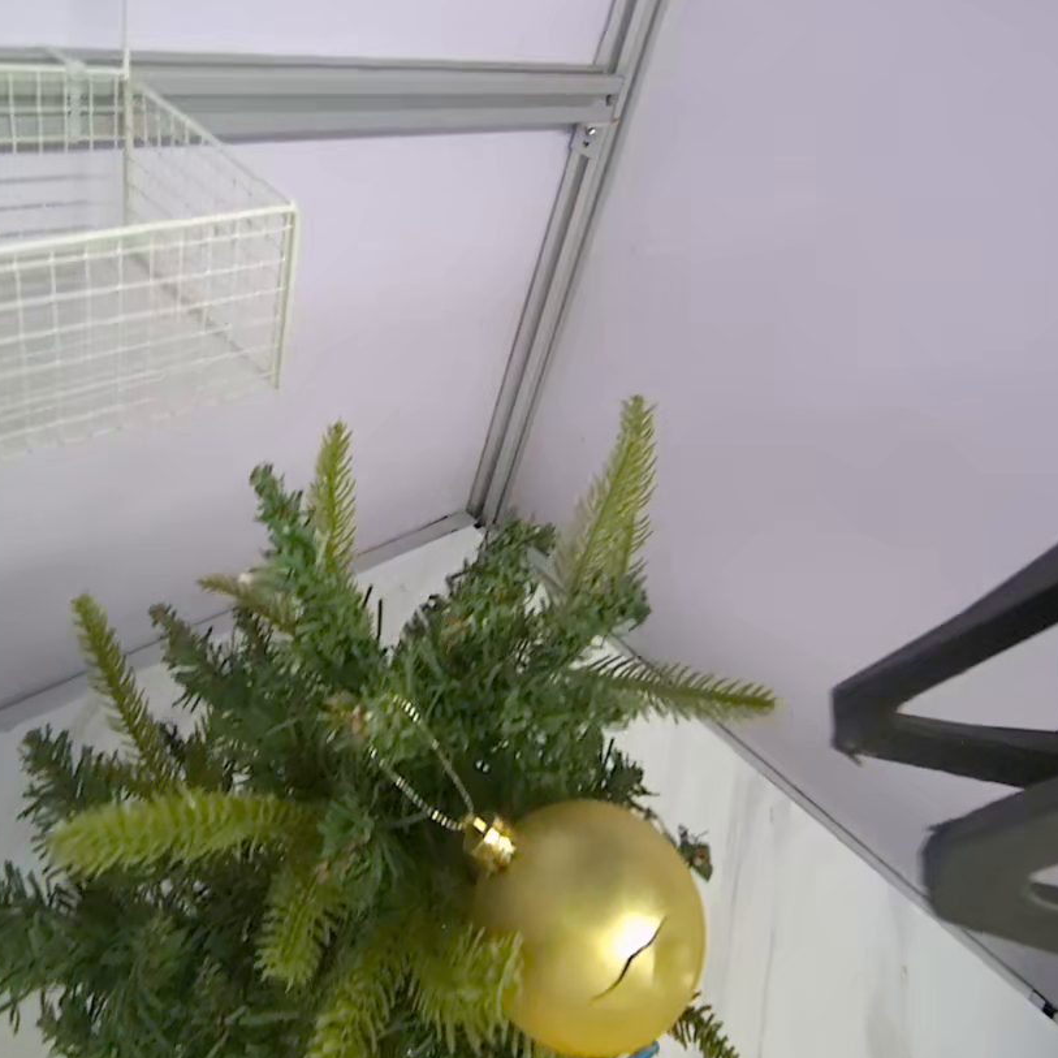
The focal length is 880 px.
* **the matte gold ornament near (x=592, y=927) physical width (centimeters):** 4.6
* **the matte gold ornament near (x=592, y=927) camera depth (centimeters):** 20.0
